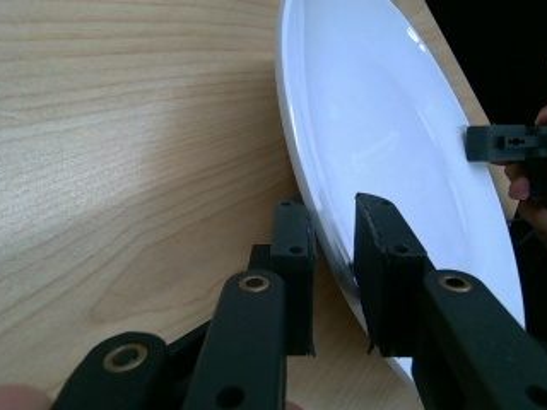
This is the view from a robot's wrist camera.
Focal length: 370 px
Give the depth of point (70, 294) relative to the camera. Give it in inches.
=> 3.9 inches or so.
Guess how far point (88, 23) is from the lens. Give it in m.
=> Maybe 0.130 metres.
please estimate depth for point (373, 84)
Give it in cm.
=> It's about 19.9 centimetres away.
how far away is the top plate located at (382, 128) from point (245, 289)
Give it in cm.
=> I'd say 14.9 centimetres.
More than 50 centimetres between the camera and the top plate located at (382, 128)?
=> No
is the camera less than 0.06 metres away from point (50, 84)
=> No
